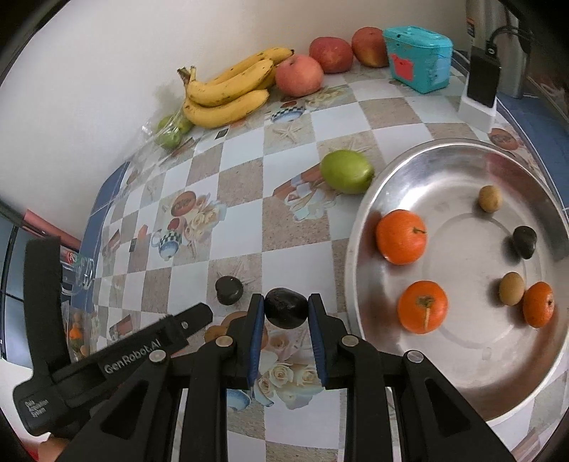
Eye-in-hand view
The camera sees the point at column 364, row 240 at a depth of 144 millimeters.
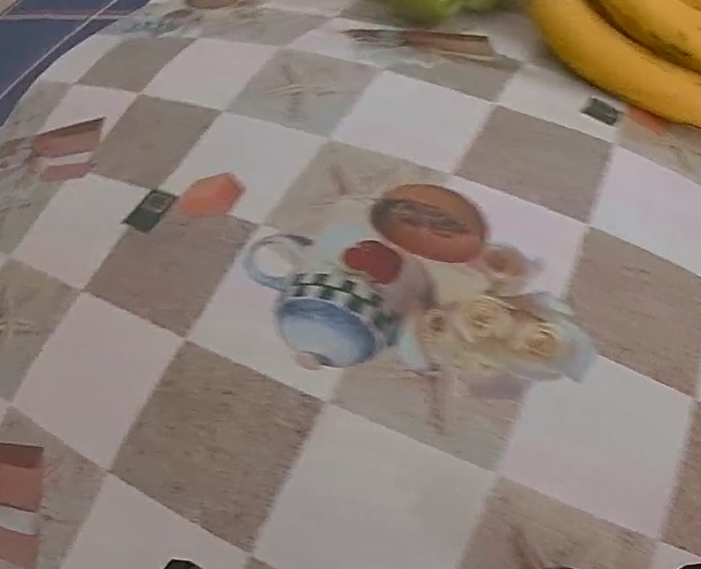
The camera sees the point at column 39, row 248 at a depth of 253 millimeters.
